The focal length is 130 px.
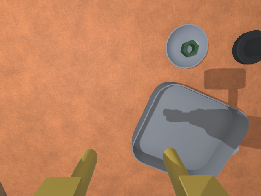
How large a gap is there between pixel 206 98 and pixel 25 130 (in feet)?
2.023

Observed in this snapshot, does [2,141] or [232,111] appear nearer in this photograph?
[232,111]

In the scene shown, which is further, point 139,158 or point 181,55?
point 139,158

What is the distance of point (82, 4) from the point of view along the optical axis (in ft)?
1.207

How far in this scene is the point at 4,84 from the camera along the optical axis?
423 millimetres

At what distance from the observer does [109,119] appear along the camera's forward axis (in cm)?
44.2

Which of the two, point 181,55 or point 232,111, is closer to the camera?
point 181,55

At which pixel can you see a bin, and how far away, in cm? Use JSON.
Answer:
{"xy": [188, 129], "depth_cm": 44.3}

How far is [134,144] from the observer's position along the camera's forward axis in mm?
458

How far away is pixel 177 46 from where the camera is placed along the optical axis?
1.259 feet

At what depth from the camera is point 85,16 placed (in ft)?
1.228

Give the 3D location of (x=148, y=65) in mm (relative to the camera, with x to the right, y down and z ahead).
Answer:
(55, -99, 401)

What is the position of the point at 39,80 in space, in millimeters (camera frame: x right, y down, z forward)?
(-288, -56, 417)

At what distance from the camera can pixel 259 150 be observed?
18.04 inches

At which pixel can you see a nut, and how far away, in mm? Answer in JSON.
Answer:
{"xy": [193, 46], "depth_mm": 372}

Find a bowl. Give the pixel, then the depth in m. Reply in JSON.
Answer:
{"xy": [183, 37], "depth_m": 0.379}

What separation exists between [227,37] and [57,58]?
0.505m

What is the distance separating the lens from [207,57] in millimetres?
393

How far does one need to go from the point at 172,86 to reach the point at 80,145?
0.371 meters

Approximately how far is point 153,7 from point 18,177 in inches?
29.48
